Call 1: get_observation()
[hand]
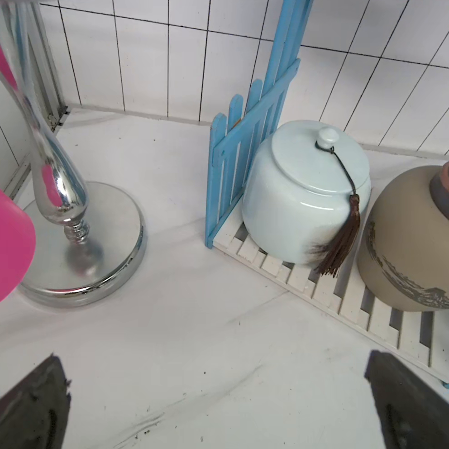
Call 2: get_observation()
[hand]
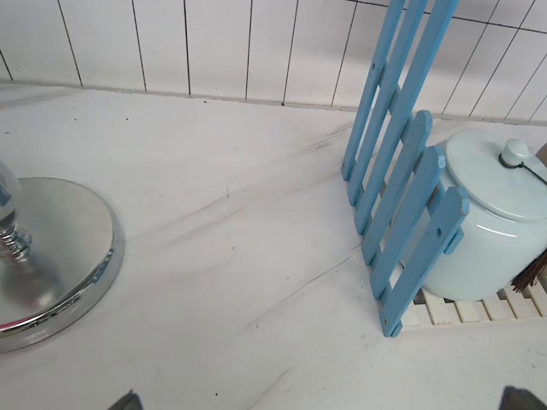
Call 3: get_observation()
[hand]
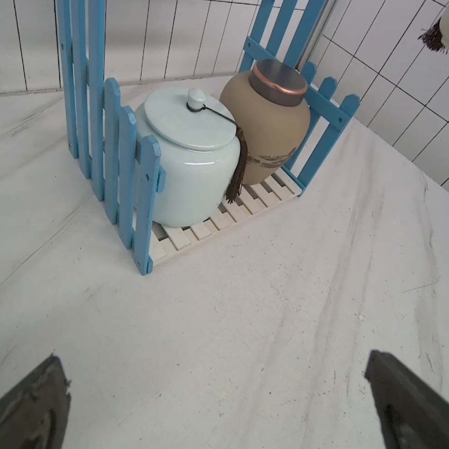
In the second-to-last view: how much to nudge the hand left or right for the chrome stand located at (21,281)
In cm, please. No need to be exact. Estimate: 22 cm to the left.
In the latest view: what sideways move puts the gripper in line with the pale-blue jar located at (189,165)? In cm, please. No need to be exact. My estimate is 2 cm to the left.
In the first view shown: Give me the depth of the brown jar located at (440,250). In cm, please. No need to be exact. Somewhere near 25 cm.
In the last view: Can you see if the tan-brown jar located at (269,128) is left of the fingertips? Nope
